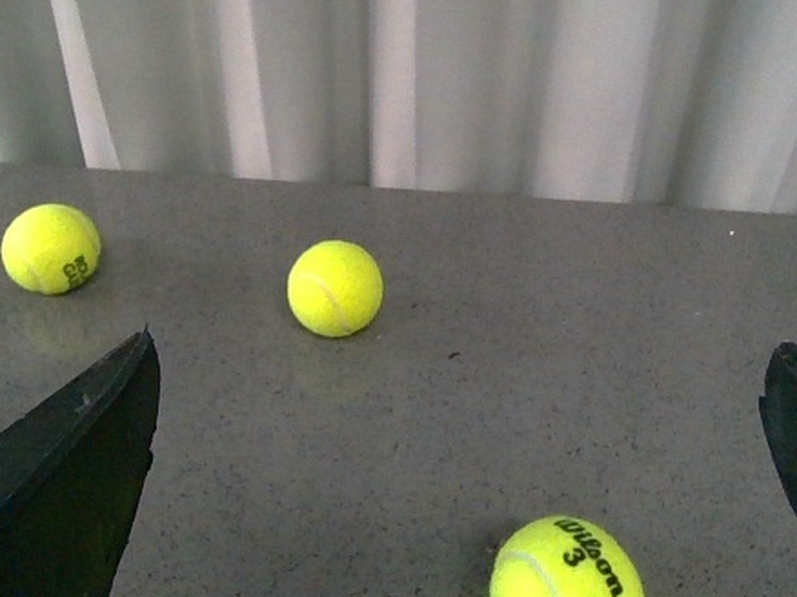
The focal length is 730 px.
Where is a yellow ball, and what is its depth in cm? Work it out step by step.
Pixel: (561, 570)
Edges: (494, 569), (635, 569)
Apparent size = 635 - 494 = 141 px
Real size ≈ 6.1 cm
Depth = focal length × real size / apparent size = 730 × 6.1 / 141 = 31.6 cm
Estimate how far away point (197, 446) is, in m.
0.437
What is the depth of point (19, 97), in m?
0.730
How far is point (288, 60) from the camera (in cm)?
65.8
